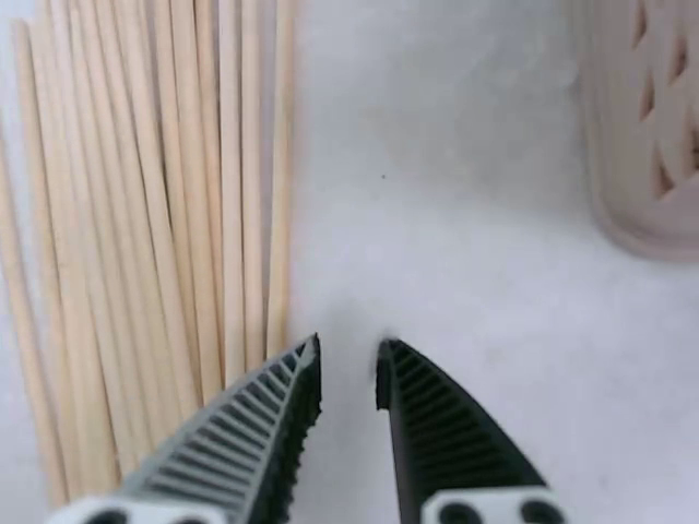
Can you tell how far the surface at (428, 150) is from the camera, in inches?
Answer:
5.6 in
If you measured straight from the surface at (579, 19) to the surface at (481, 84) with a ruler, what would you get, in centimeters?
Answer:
3.0 cm
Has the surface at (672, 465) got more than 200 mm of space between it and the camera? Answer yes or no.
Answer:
no
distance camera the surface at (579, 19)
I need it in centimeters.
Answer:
13.3 cm
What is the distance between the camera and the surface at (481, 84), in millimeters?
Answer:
139 mm
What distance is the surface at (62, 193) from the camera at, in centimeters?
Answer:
16.8 cm
